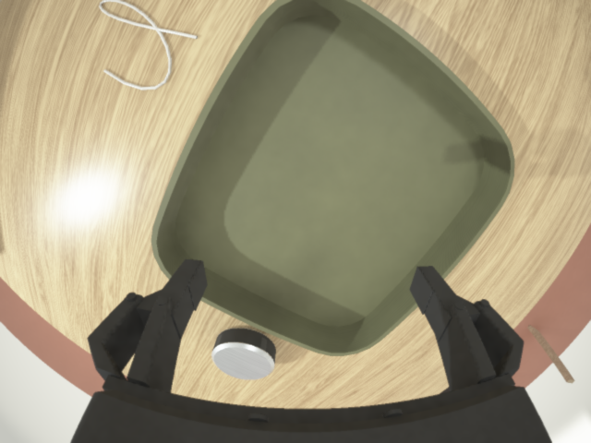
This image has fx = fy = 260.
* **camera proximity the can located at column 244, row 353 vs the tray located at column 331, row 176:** the tray
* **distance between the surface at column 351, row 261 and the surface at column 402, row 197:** 86 mm
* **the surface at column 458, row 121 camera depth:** 206 mm
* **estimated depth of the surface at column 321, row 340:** 282 mm
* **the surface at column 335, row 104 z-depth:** 207 mm
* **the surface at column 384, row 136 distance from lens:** 217 mm
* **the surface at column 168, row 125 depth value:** 218 mm
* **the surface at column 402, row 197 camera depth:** 239 mm
